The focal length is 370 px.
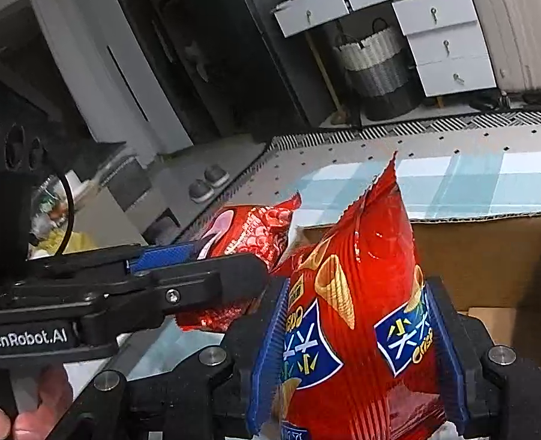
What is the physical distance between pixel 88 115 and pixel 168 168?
988 millimetres

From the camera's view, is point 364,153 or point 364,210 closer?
point 364,210

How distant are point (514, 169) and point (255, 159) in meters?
1.780

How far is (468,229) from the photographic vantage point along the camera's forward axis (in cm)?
20.6

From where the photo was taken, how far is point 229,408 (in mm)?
70

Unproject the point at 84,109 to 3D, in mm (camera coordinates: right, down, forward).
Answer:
(-1731, -931, 2926)

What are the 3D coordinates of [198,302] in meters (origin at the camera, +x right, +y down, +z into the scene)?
(-0.029, 0.032, 0.143)

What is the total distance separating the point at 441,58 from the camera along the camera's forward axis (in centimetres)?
132.3

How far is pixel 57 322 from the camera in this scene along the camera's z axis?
0.334 ft

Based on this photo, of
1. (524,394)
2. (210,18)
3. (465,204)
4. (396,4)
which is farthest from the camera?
(210,18)

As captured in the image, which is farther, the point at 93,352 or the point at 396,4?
the point at 396,4

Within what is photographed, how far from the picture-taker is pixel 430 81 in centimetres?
143.2

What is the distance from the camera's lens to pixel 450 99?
150.1cm

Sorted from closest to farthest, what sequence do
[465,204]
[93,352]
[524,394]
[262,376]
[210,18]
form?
[524,394], [262,376], [93,352], [465,204], [210,18]

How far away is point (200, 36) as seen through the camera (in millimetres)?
1957

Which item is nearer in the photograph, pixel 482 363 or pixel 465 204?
pixel 482 363

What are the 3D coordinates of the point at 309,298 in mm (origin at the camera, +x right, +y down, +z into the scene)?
(10, 21, 96)

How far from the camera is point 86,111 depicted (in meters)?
2.933

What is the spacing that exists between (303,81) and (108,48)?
72.74 inches

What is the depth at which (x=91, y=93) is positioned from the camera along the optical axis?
9.457ft

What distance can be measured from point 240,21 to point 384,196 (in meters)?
1.887

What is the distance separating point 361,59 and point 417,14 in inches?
13.94

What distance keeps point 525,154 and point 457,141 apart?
3.257ft
